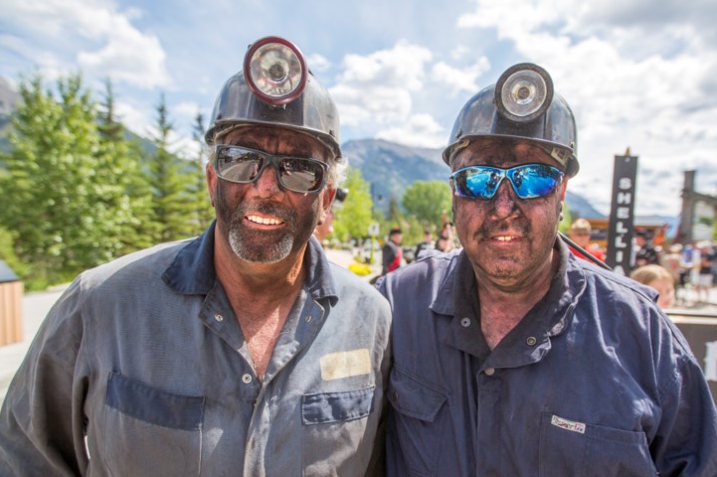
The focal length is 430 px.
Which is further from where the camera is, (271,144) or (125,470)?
(271,144)

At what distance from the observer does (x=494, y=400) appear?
153 cm

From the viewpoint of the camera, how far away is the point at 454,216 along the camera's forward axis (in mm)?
1913

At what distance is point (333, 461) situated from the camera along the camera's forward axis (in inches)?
60.8

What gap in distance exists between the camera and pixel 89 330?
5.23 feet

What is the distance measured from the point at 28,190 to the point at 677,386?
72.3 ft

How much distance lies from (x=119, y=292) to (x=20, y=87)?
2202cm

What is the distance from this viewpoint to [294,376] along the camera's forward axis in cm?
158

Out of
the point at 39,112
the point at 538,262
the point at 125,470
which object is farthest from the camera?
the point at 39,112

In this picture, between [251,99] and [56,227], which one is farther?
[56,227]

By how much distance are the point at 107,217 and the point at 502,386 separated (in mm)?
21161

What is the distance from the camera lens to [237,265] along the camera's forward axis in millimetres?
1762

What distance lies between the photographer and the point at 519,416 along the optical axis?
58.6 inches

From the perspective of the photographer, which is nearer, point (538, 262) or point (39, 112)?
point (538, 262)

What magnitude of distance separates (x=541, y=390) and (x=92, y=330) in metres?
1.63

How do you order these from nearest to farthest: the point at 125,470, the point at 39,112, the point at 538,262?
the point at 125,470
the point at 538,262
the point at 39,112

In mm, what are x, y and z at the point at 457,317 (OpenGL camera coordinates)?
(411, -327, -1736)

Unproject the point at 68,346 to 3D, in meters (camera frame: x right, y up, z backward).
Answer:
(-1.05, -0.40, -1.61)

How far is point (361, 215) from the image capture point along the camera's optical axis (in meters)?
62.2

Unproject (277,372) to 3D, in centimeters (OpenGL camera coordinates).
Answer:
(-29, -48, -154)

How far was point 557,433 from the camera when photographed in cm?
144

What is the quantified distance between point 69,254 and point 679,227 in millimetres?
67059

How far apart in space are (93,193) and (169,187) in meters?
11.9
